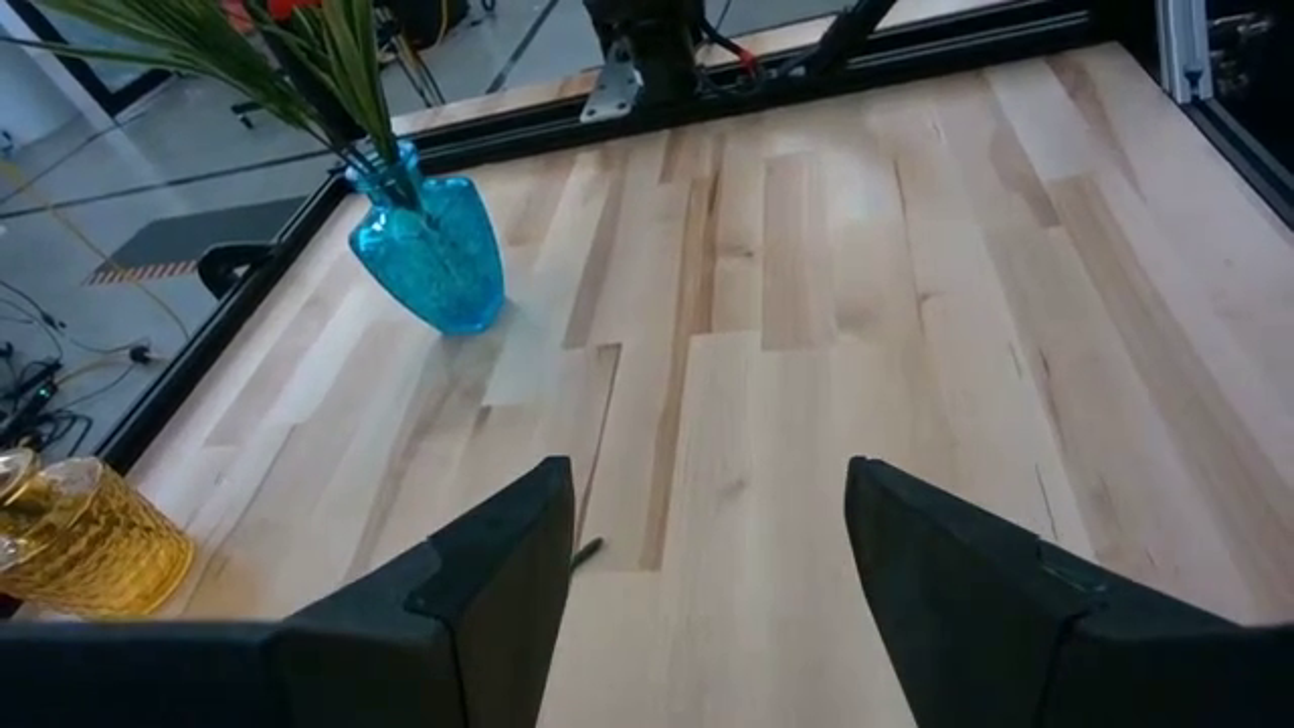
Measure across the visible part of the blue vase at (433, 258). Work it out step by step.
Physical span ≈ 12.1 cm
Endpoints: (389, 167), (469, 332)
Apparent span = sqrt((469 - 389)^2 + (332 - 167)^2) = 183 px
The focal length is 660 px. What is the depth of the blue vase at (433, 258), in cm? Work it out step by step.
Depth = focal length * physical span / apparent span = 660 * 12.1 / 183 = 43.6 cm
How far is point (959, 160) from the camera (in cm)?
45.2
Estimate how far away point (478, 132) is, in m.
0.683
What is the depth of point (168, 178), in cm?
368.5
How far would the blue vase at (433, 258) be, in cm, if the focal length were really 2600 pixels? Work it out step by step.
Depth = focal length * physical span / apparent span = 2600 * 12.1 / 183 = 171.9 cm
